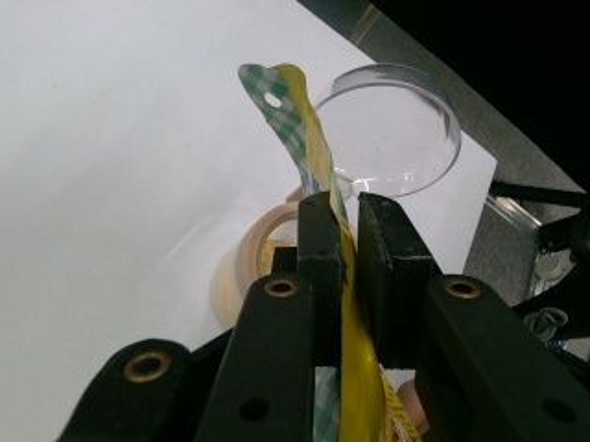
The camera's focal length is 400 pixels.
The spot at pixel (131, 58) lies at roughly 12.9 inches from the camera.
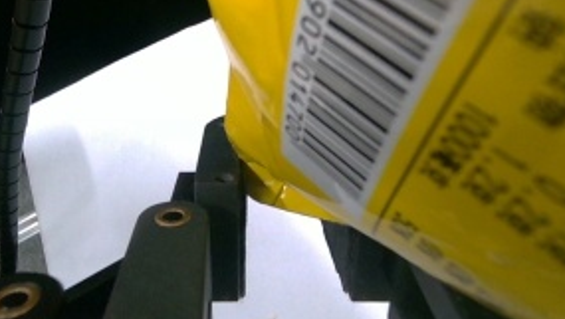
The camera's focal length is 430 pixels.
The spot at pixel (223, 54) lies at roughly 14.3 inches from the camera.
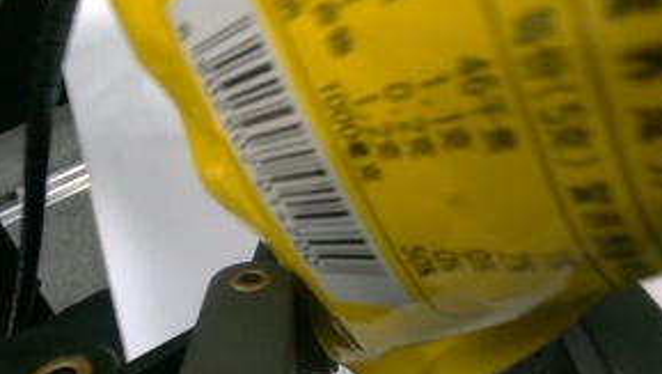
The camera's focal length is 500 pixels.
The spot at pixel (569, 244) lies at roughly 1.7 inches from the camera.
